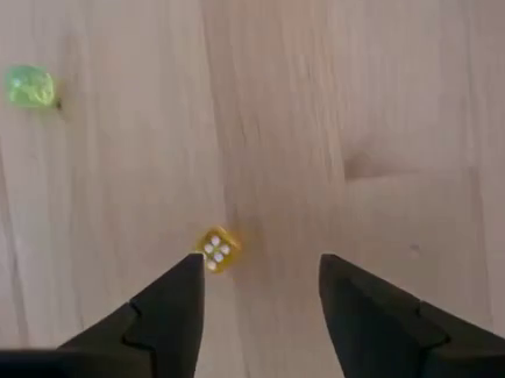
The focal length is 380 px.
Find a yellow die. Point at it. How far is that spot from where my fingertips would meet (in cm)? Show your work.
Where the fingertips would meet: pixel (267, 271), depth: about 10.9 cm
Yellow die: pixel (218, 250), depth: about 14.9 cm
Ahead = object depth - fingertip depth = 14.9 - 10.9 = 4.0 cm
Right of the fingertips: about -1.6 cm
Down from the fingertips: about -0.1 cm
Straight-line distance = sqrt(ahead^2 + right^2 + down^2) = sqrt(4.0^2 + (-1.6)^2 + (-0.1)^2) = 4.3 cm
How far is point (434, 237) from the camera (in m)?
0.139
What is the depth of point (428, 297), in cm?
14.1
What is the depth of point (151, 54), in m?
0.150
